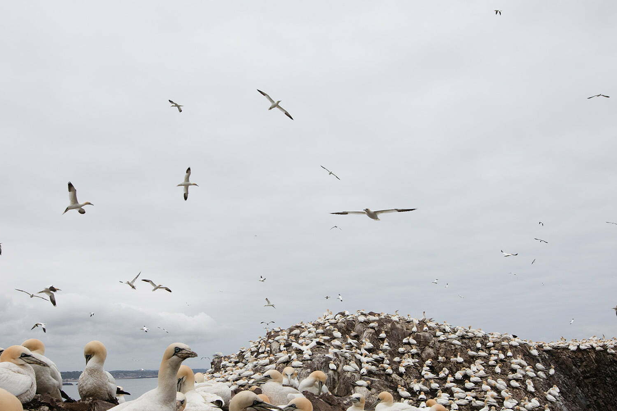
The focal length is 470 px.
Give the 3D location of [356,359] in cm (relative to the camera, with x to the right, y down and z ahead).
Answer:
(239, 788, 2325)

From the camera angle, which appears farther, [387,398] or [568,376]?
[568,376]

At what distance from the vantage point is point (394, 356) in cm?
2601

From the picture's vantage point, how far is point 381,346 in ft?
86.4

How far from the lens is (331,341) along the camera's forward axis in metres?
24.6

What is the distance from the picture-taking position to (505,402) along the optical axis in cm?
2088

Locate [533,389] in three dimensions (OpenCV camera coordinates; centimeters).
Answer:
(1185, 979, 2439)

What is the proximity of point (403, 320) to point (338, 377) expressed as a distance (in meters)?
9.46

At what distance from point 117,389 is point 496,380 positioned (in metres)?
20.6

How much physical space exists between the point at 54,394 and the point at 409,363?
18662 mm

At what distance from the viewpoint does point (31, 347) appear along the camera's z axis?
9526 mm

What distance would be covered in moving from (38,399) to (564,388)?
28.1 meters

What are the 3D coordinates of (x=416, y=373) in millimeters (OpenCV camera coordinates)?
(5712, 9018, 24383)

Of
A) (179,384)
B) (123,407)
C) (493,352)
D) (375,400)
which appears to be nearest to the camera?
(123,407)

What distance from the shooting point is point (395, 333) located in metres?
28.0

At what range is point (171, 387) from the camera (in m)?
6.25

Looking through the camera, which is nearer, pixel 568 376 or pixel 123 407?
pixel 123 407

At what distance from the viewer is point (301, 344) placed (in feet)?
80.2

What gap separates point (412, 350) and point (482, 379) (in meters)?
3.83

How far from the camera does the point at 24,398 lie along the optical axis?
6.89m

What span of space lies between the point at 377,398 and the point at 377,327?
8.59 metres

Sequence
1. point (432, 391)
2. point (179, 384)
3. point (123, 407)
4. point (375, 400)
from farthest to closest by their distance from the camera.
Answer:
point (432, 391) → point (375, 400) → point (179, 384) → point (123, 407)

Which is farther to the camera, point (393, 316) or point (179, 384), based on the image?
point (393, 316)
